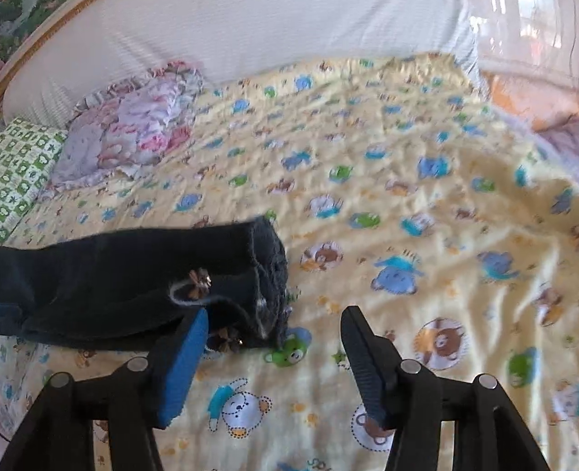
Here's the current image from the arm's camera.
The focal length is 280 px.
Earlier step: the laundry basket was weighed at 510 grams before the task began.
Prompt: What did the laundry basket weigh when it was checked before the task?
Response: 510 grams

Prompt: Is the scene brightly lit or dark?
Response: Fairly bright, with soft light

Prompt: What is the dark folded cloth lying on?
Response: A cream bedspread with a colorful cartoon print

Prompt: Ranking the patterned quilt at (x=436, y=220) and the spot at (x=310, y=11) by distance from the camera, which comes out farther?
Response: the spot at (x=310, y=11)

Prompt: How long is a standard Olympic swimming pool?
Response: 50 meters

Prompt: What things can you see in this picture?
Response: A printed bedspread, dark cloth, pillows and black gripper fingers

